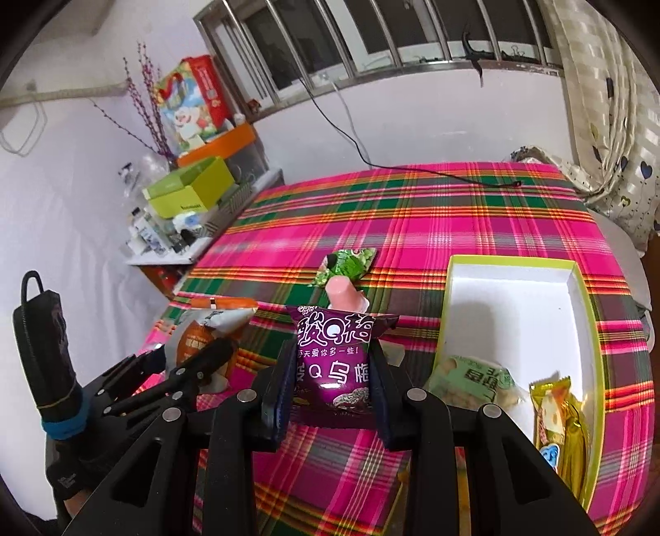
depth of the spot at 528,342
Reply in plain English.
Answer: It's 0.175 m away.
Estimate, in the real 3D scene, the distance from the spot at 538,323 to the spot at 255,235. Reply in plain English.
Answer: Just about 0.498 m.
Which one is closer to the lens, the spot at 264,85 or the spot at 316,417, in this image? Reply in plain English.
Answer: The spot at 316,417 is nearer.
How far does the spot at 255,235 lie from the point of view of this shot? Reply in plain English.
Answer: The camera is 0.504 m from the spot at 255,235.
Quick one: depth of the spot at 540,201? Reply in plain English.
Answer: That's 0.287 m.
Where along the depth axis is the spot at 538,323, counting from the camera? Reply in plain English.
Answer: 0.180 m, roughly.
How far away from the viewer does the spot at 210,347 sit? Reply in plain English.
Answer: Close to 0.167 m.
